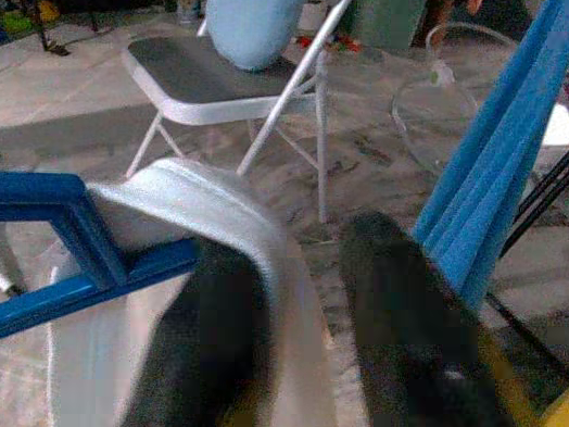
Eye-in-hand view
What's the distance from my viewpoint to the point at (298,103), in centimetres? Roughly 91.0 centimetres from the viewpoint.
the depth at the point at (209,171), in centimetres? I'd estimate 11.5 centimetres.
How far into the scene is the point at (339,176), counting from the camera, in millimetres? Roughly 1371 millimetres from the viewpoint.
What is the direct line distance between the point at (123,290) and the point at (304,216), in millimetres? Best guess: 1082 millimetres.
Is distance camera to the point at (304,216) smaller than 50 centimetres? No
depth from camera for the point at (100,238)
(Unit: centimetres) About 10.7 centimetres from the camera.
